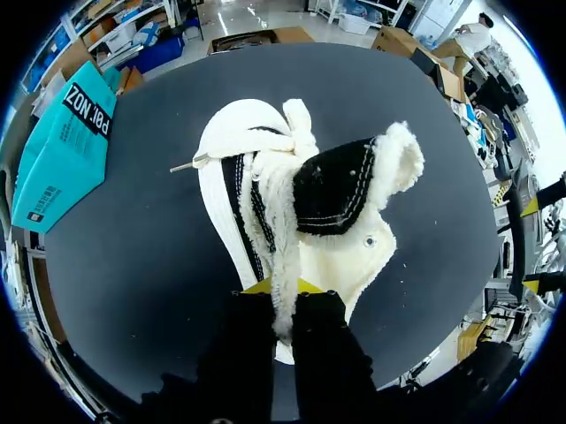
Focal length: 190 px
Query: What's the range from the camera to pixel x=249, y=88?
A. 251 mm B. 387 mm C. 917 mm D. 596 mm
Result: A
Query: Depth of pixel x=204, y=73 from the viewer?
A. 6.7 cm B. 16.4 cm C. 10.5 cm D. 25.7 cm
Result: D
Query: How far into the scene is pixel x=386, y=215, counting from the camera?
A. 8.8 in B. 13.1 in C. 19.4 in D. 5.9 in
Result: A
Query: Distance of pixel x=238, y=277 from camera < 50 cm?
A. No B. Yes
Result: B
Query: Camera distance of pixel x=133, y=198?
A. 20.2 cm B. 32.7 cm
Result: A
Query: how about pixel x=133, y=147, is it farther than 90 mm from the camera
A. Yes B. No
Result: A
